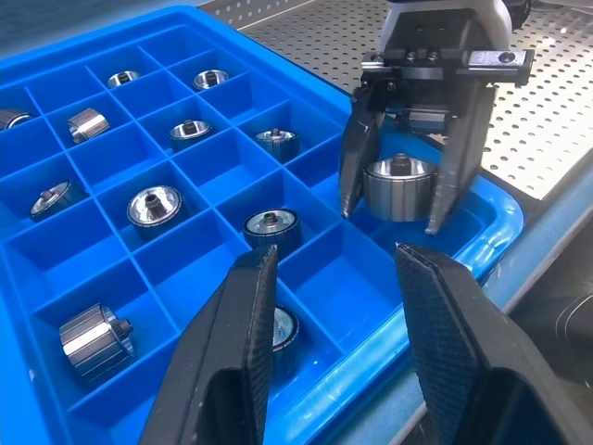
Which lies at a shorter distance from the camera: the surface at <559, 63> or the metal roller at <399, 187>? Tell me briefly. Going with the metal roller at <399, 187>.
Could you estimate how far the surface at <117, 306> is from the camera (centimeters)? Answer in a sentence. The depth is 20.8 centimeters.
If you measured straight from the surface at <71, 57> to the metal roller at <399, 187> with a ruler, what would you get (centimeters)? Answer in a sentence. That's roughly 31.2 centimeters.
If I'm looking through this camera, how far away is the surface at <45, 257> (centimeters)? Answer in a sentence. The camera is 22.3 centimeters from the surface at <45, 257>.
